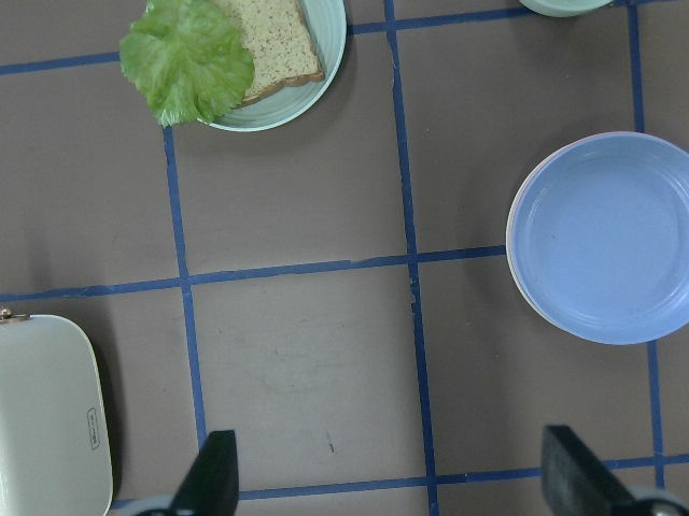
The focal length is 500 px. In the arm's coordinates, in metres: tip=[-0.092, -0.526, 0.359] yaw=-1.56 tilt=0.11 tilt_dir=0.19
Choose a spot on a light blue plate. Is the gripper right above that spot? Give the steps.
Light blue plate: at (599, 219)
Where the gripper would land: (369, 311)
Error right in the picture ≈ 0.237 m
Error up in the picture ≈ 0.091 m
Picture right, in the arm's axes = (cos(yaw), sin(yaw)) = (cos(-1.56), sin(-1.56)) = (0.011, -1.000)
Picture up, in the arm's axes = (-sin(yaw), cos(yaw)) = (1.000, 0.011)
Move = error right × picture right + error up × picture up = 0.237 × (0.011, -1.000) + 0.091 × (1.000, 0.011) = (0.094, -0.236) m
Goal = tip + move = (-0.092, -0.526) + (0.094, -0.236) = (0.002, -0.762) m
Distance to move = √(0.094² + (-0.236)²) = 0.254 m
Lined up (within 0.02 m)? 0.254 ≥ 0.02, so no
